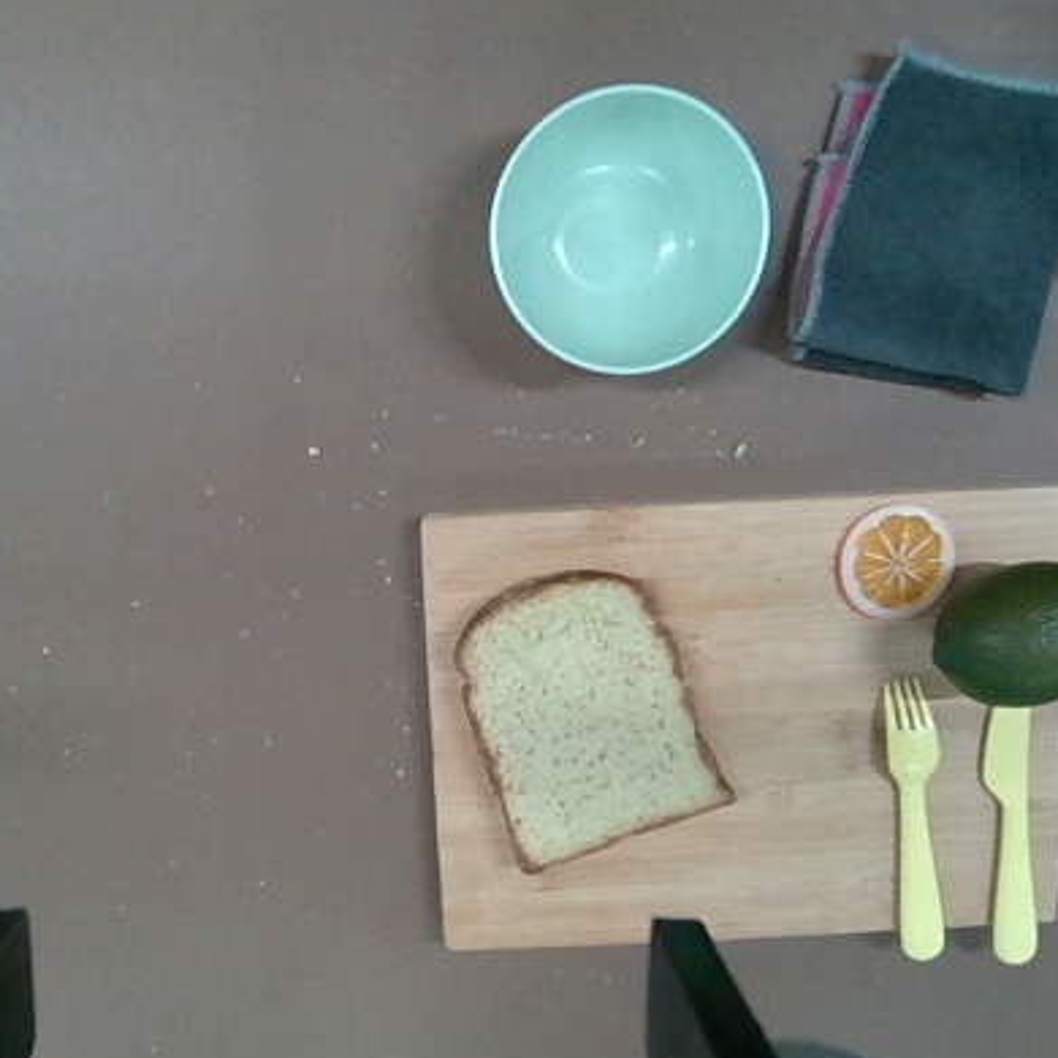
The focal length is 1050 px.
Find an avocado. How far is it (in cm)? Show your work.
Position in the image: (1037, 630)
Edge pixels: (1034, 562), (1034, 703)
Apparent size = 703 - 562 = 141 px
Real size ≈ 6.4 cm
Depth = focal length * real size / apparent size = 1050 * 6.4 / 141 = 47.7 cm
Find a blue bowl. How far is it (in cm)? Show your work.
Position in the image: (633, 202)
Edge pixels: (630, 85), (630, 373)
Apparent size = 373 - 85 = 288 px
Real size ≈ 12.1 cm
Depth = focal length * real size / apparent size = 1050 * 12.1 / 288 = 44.1 cm
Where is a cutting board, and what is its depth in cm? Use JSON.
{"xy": [788, 665], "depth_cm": 52.6}
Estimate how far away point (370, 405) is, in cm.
51.8
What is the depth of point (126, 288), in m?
0.509
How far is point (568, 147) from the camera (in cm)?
46.4
